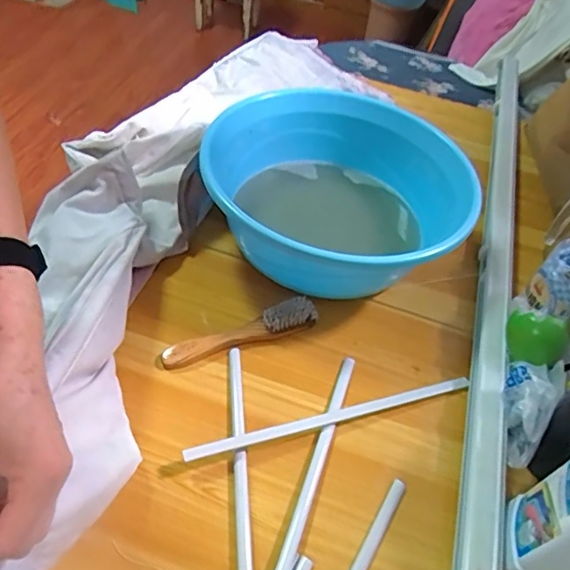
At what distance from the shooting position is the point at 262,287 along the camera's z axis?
2.298 feet

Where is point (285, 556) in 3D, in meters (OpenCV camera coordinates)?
(-0.001, 0.249, 0.491)

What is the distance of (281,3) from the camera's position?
8.111 ft

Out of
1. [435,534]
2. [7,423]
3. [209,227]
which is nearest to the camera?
[7,423]

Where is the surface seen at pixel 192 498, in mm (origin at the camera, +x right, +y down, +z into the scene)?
(-90, 207, 515)

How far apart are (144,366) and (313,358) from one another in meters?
0.20

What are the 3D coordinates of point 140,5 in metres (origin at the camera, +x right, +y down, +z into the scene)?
(-0.663, -1.274, 2.444)

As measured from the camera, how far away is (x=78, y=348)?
0.46 metres

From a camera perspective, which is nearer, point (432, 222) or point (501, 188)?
point (432, 222)

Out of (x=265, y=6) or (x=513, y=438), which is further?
(x=265, y=6)

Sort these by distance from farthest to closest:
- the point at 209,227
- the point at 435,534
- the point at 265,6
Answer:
the point at 265,6 > the point at 209,227 > the point at 435,534

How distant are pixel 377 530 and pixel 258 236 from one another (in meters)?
0.33

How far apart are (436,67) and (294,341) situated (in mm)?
933

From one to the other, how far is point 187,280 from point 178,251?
0.04 meters

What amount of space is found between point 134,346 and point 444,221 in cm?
44.6

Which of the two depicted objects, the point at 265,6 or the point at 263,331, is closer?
the point at 263,331

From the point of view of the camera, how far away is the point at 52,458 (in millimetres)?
321

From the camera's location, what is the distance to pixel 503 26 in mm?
1339

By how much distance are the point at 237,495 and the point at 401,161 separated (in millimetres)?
525

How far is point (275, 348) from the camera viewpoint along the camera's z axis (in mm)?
643

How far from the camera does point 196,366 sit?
24.12 inches

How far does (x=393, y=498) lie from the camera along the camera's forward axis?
0.55 metres

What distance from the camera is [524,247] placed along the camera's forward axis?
2.708ft
